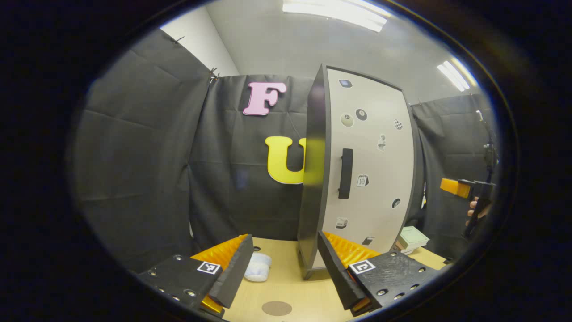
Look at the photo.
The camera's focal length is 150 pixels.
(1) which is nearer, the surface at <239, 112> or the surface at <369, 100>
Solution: Going with the surface at <369, 100>.
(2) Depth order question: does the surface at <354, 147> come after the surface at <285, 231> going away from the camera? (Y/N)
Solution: N
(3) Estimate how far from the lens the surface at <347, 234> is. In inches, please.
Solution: Its depth is about 15.1 inches.
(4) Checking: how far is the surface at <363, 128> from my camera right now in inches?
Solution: Depth: 15.1 inches.
